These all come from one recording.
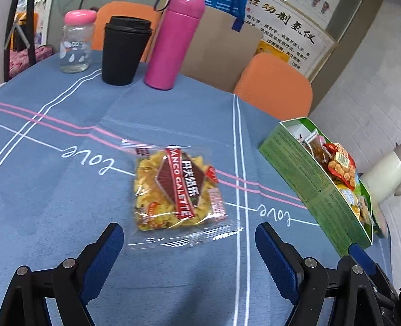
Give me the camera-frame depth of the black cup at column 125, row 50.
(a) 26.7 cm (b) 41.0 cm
(a) 26.7 cm
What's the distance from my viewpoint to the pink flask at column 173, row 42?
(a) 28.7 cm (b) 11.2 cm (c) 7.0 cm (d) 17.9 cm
(a) 28.7 cm
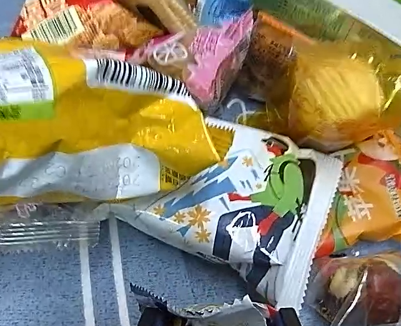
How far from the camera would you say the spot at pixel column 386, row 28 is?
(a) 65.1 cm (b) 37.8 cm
(b) 37.8 cm
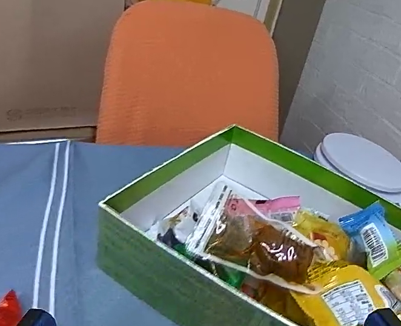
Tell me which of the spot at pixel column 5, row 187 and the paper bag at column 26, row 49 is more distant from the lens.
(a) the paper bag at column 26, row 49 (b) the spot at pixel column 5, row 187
(a) the paper bag at column 26, row 49
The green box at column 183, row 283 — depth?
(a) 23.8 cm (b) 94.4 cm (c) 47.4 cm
(a) 23.8 cm
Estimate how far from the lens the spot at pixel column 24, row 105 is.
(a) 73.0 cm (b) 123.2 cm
(a) 73.0 cm
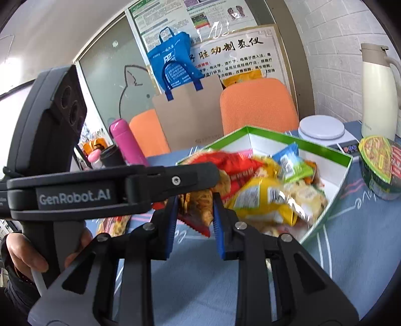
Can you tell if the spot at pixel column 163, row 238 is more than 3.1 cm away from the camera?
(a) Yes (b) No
(a) Yes
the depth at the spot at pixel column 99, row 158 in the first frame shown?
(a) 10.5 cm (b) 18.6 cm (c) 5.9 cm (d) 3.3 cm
(b) 18.6 cm
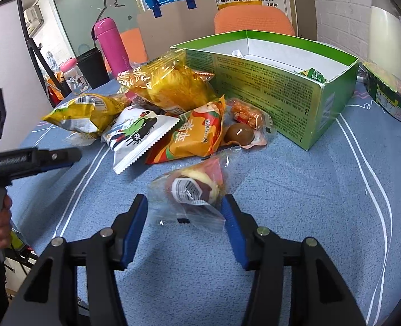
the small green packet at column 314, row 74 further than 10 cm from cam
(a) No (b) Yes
(b) Yes
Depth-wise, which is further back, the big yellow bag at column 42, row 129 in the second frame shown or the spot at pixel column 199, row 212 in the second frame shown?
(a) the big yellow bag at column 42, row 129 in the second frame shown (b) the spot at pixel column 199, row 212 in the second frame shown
(b) the spot at pixel column 199, row 212 in the second frame shown
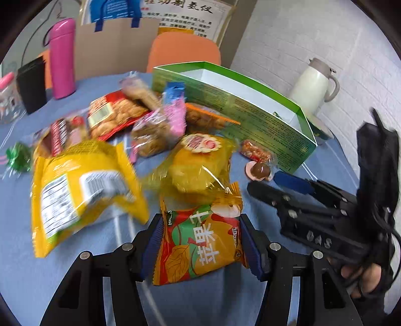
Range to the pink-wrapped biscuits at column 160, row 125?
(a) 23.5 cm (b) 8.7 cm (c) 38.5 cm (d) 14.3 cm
(d) 14.3 cm
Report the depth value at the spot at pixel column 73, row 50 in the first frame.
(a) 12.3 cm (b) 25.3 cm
(b) 25.3 cm
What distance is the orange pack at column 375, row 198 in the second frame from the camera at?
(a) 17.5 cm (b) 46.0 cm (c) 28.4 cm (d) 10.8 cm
(a) 17.5 cm
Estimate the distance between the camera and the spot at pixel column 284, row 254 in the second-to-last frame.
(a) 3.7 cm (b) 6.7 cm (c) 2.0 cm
(b) 6.7 cm
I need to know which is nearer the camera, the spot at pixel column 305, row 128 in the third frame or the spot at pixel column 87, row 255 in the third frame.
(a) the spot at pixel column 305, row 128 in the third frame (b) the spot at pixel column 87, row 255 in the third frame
(b) the spot at pixel column 87, row 255 in the third frame
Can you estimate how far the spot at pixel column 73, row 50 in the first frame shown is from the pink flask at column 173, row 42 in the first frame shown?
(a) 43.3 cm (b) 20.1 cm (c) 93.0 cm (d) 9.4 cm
(b) 20.1 cm
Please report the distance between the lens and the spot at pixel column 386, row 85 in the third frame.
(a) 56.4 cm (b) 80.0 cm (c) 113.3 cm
(b) 80.0 cm
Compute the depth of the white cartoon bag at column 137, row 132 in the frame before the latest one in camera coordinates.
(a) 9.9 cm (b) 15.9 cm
(b) 15.9 cm
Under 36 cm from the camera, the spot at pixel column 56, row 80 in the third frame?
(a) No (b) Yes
(a) No
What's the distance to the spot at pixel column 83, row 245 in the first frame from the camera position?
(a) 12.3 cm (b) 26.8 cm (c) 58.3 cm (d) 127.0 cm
(a) 12.3 cm
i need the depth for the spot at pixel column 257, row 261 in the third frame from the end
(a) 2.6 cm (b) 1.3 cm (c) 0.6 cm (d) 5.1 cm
(d) 5.1 cm
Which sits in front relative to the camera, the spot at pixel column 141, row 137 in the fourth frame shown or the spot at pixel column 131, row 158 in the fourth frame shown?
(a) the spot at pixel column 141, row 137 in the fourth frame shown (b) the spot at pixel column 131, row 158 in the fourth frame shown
(b) the spot at pixel column 131, row 158 in the fourth frame shown
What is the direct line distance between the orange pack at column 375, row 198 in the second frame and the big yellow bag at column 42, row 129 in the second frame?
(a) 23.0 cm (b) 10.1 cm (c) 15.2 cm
(c) 15.2 cm
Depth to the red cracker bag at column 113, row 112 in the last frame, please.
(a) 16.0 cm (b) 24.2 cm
(a) 16.0 cm
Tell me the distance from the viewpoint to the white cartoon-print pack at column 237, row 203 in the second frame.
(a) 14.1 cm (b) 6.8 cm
(a) 14.1 cm
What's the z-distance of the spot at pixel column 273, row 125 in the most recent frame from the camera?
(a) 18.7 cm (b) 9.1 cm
(a) 18.7 cm
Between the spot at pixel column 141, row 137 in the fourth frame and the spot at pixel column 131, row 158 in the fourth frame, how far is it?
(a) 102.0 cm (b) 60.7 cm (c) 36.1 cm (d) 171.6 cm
(b) 60.7 cm
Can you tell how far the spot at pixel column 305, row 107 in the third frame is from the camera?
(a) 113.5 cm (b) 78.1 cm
(a) 113.5 cm
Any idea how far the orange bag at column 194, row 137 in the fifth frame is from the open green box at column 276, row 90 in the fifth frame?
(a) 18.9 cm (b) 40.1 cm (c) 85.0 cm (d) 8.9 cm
(d) 8.9 cm
